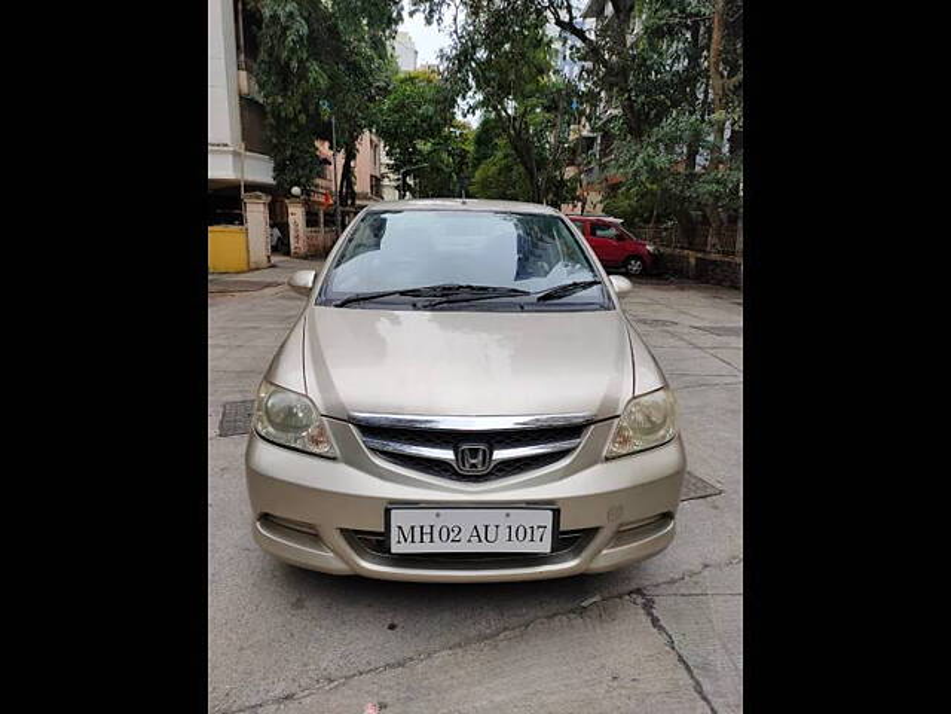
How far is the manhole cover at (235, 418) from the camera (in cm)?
412.5
